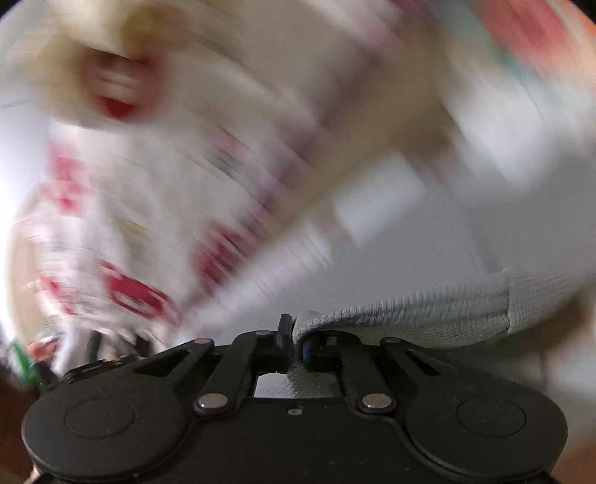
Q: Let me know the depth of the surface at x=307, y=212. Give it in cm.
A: 51.0 cm.
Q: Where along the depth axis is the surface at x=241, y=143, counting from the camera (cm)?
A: 42.2 cm.
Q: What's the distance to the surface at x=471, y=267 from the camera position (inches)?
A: 8.4 in.
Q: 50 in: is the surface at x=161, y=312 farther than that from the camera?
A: No.
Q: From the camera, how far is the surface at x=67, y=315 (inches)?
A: 34.1 in.
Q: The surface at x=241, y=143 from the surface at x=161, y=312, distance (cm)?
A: 57.0 cm.
